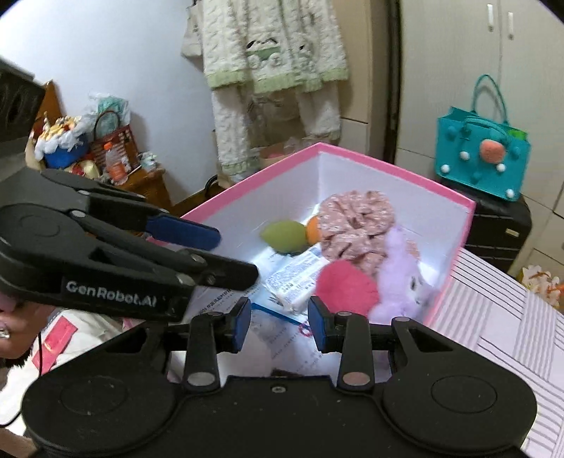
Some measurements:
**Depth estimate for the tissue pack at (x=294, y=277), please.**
I'd say 24.1 centimetres.

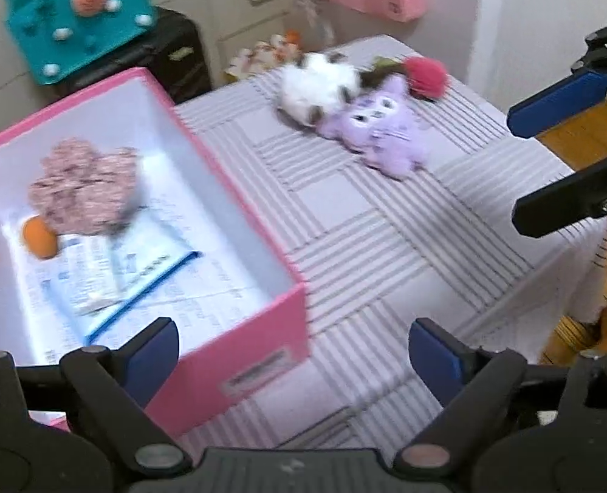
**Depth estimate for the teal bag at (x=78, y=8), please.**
I'd say 69.1 centimetres.

